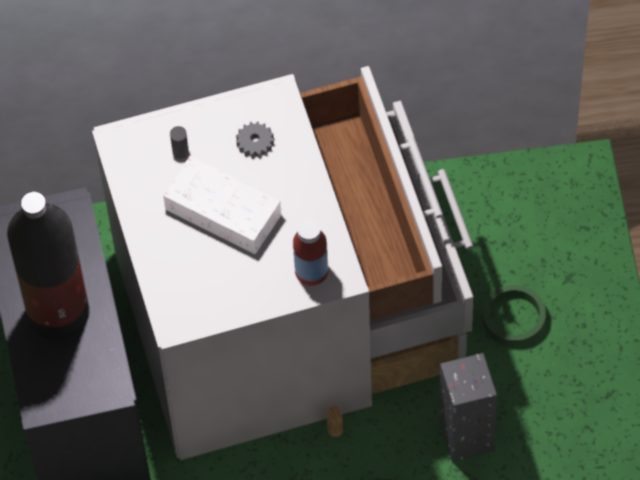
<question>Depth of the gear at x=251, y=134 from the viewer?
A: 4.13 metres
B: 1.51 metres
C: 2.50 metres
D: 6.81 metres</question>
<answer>A</answer>
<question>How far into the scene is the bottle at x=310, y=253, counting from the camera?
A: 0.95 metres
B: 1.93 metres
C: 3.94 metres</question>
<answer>C</answer>
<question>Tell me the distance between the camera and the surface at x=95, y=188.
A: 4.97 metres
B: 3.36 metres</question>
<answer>A</answer>
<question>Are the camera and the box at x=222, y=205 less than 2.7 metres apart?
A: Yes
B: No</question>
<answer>B</answer>
